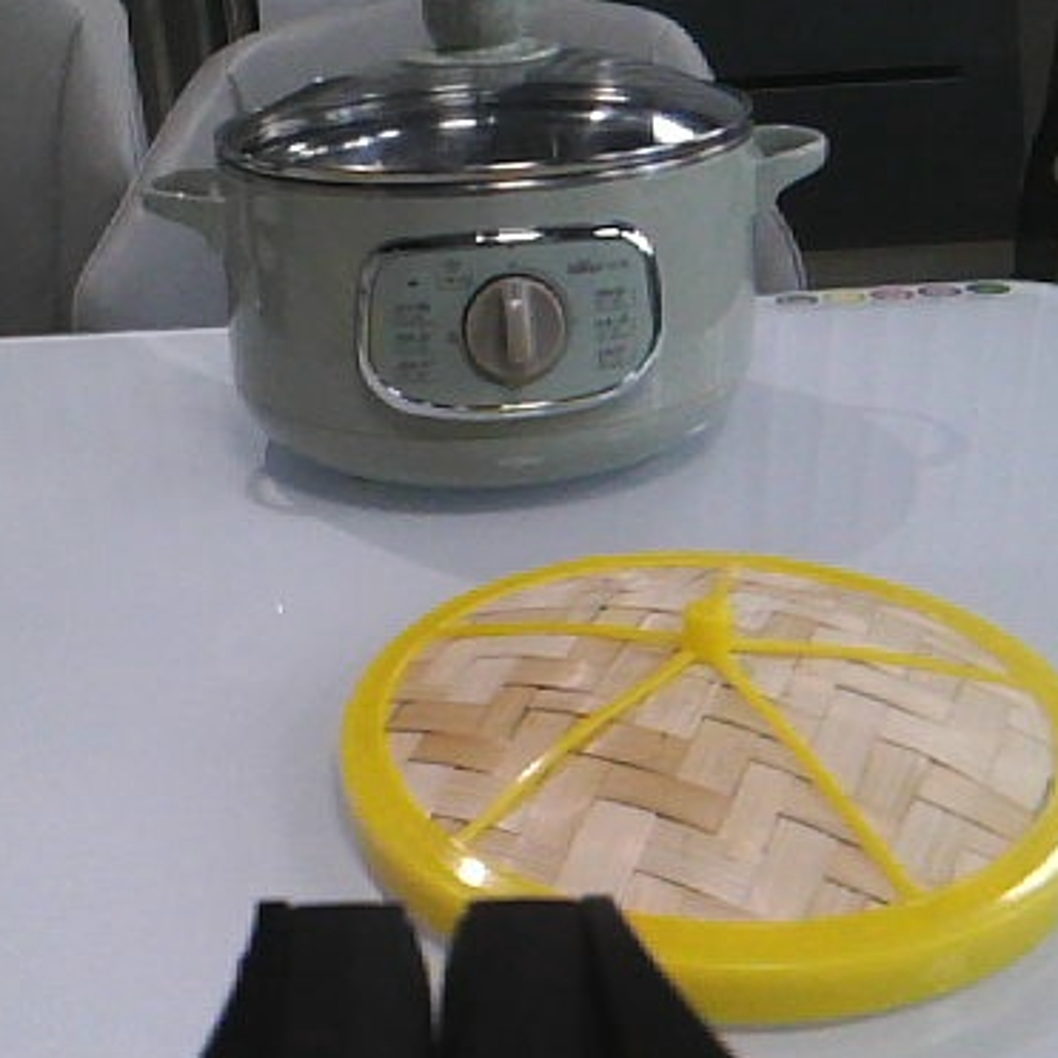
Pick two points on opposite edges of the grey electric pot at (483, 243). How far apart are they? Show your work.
Real size ≈ 26.0 cm
Edges: (227, 125), (736, 382)
Size in the image = √((736 - 227)² + (382 - 125)²) = 570 px
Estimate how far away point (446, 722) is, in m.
0.417
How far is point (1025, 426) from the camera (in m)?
0.659
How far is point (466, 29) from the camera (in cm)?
60.5
